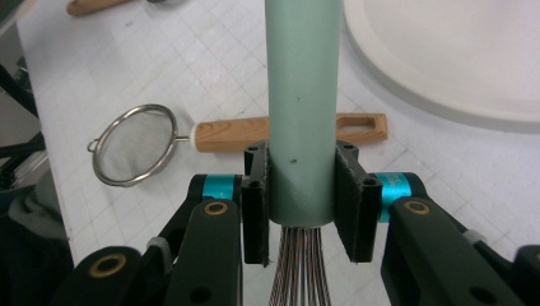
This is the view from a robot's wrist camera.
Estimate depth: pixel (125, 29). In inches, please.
11.9 inches.
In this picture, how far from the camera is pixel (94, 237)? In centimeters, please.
22.1 centimeters.
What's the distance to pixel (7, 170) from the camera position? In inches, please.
53.9 inches.
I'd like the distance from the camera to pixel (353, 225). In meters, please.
0.081 meters.
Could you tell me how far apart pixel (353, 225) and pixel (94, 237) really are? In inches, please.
8.7 inches.
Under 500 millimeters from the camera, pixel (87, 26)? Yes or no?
Yes.
